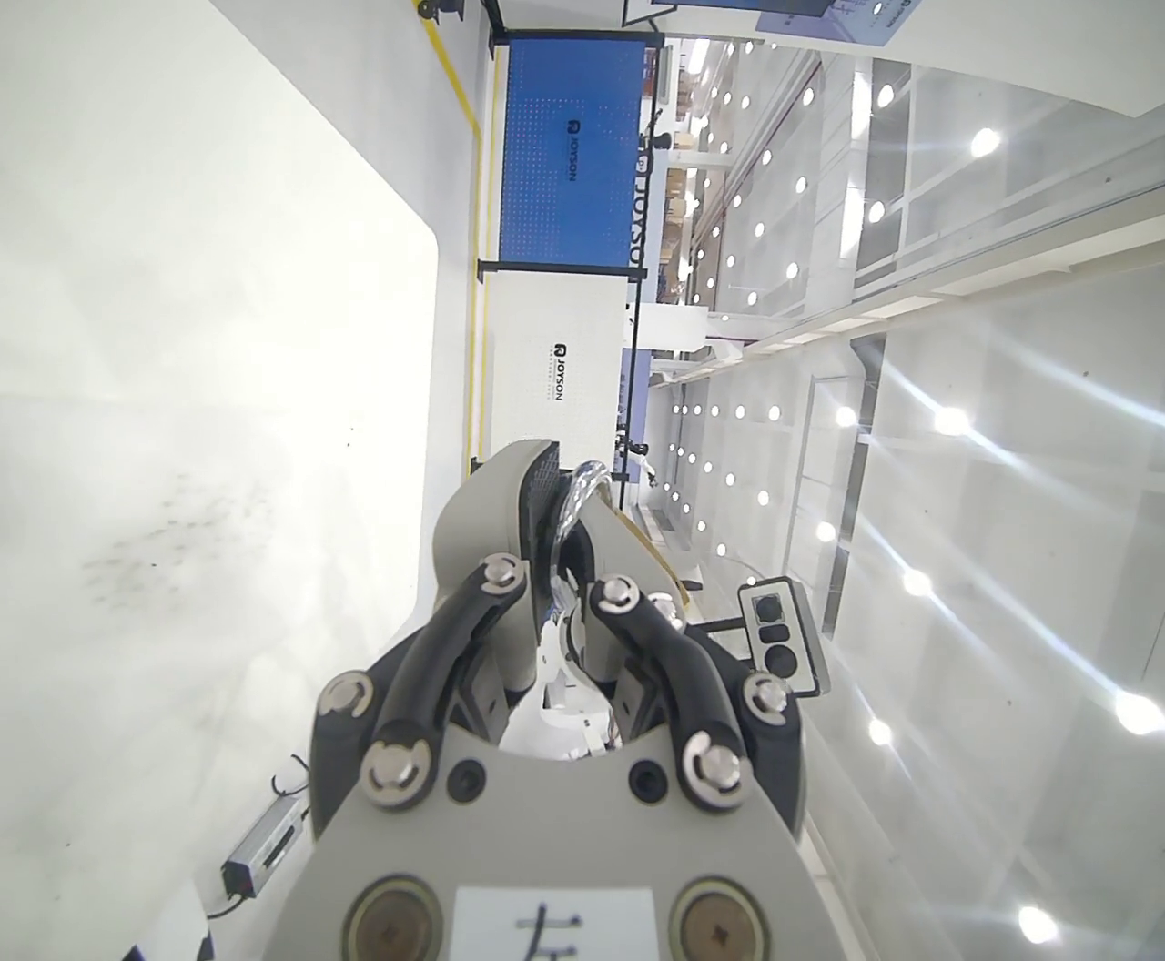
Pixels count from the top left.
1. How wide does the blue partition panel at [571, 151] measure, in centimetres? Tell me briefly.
It measures about 87.0 centimeters.
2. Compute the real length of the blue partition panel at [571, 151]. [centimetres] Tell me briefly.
It measures roughly 138.1 centimeters.
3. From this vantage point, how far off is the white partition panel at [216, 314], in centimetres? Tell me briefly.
Its depth is about 27.9 centimeters.
